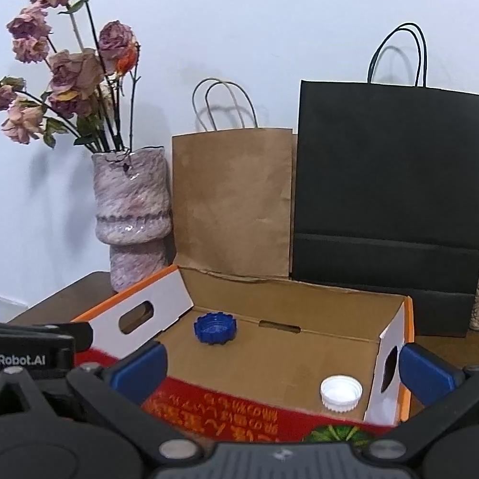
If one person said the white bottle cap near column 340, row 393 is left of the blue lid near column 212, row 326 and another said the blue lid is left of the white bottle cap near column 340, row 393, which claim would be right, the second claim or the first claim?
the second claim

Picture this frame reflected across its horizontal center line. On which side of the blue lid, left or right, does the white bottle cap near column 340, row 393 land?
right

